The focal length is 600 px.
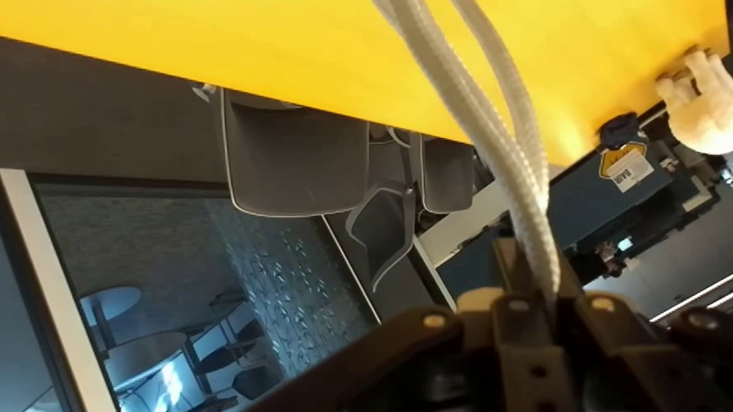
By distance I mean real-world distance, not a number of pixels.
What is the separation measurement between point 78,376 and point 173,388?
89.33 inches

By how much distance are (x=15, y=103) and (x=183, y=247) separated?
170.2 centimetres

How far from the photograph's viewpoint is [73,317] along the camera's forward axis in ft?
7.909

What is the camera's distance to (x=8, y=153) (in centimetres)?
253.4

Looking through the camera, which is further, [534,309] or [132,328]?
[132,328]

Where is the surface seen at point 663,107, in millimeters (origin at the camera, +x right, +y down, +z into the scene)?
(1428, -475, 2790)

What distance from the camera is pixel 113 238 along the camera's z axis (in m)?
3.397

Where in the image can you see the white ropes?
[455,80]

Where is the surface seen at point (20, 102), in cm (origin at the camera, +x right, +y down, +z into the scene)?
(-125.3, -37.9, 230.7)

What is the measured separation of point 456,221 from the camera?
4.513m

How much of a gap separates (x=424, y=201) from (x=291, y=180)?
26.97 inches

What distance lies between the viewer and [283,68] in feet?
3.796

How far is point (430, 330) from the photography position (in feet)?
0.379

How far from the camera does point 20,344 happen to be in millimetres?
2415

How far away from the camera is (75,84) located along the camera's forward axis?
2.356 m

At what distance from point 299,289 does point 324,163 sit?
2.259m

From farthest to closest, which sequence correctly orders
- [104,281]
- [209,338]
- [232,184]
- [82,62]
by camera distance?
[209,338], [104,281], [82,62], [232,184]

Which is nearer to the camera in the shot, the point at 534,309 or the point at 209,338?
the point at 534,309
